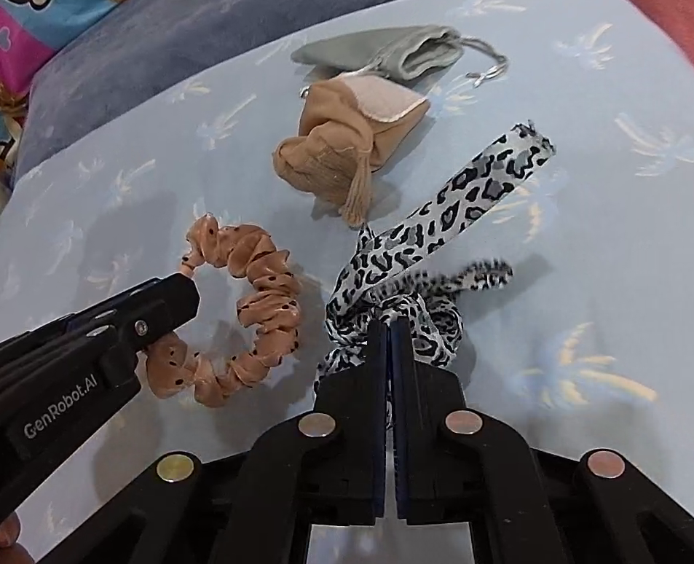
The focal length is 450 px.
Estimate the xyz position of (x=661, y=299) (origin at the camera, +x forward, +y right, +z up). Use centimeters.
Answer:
(15.3, 12.8, -1.1)

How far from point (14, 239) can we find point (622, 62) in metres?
0.557

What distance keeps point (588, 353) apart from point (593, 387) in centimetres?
1.4

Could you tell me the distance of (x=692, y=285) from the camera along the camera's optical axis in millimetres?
149

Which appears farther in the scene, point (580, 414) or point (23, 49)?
point (23, 49)

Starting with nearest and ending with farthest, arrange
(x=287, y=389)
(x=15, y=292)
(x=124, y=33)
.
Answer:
(x=287, y=389), (x=15, y=292), (x=124, y=33)

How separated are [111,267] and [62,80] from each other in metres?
0.470

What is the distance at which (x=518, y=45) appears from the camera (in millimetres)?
243

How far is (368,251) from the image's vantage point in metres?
0.133

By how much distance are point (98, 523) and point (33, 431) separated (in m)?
0.031

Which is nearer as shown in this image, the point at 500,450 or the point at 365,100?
the point at 500,450

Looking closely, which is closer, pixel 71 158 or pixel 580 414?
pixel 580 414

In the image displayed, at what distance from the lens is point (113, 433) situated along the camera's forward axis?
22.2 cm

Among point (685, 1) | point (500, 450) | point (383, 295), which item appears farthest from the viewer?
point (685, 1)

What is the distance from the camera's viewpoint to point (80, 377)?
9.2 centimetres

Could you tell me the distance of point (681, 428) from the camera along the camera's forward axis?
129mm

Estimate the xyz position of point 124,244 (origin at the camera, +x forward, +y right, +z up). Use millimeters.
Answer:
(289, -157, 22)

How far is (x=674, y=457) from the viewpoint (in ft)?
0.413

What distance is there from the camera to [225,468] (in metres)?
0.078

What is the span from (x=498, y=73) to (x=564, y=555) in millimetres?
255

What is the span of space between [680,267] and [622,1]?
0.223m

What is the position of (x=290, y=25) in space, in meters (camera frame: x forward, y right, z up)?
(0.476, -0.074, 0.304)

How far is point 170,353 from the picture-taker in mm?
158
